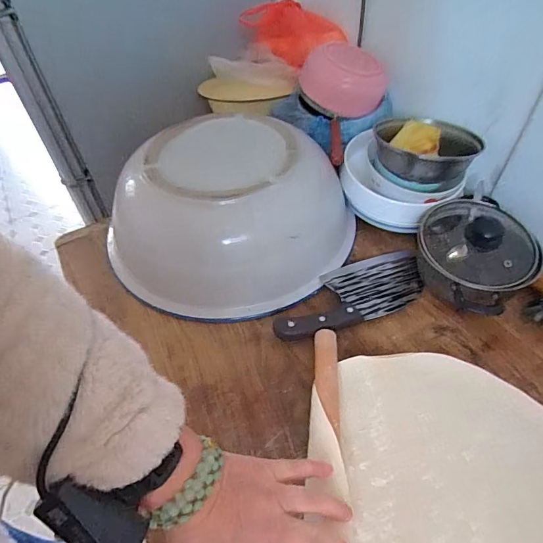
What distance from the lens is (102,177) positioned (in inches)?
37.11

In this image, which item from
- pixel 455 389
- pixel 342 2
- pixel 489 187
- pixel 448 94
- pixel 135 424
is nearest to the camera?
pixel 135 424

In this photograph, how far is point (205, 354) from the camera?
0.494 meters

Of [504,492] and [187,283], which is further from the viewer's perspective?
[187,283]

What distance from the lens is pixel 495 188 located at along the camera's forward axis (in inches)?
22.93

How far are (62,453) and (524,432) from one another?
1.368ft

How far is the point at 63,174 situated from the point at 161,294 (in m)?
0.565

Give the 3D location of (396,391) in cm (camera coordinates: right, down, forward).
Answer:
(13.9, 13.4, 43.8)

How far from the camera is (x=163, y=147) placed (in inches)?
22.39

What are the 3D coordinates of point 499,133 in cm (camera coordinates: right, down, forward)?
(32.0, -19.5, 55.1)

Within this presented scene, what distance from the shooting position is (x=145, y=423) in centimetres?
27.0

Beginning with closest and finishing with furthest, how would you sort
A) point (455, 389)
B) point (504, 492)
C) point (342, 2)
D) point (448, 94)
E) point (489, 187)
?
point (504, 492)
point (455, 389)
point (489, 187)
point (448, 94)
point (342, 2)

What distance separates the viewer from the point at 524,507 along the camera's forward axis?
0.360 m

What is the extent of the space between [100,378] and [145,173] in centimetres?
34.7

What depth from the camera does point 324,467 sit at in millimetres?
358

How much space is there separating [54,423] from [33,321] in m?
0.065

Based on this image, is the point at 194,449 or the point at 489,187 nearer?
the point at 194,449

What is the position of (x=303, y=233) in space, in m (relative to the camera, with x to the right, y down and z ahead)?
(0.041, -0.048, 0.502)

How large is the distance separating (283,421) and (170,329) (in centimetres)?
19.4

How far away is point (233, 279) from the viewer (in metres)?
0.516

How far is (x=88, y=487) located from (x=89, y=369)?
0.076 metres

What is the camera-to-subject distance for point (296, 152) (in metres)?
0.539
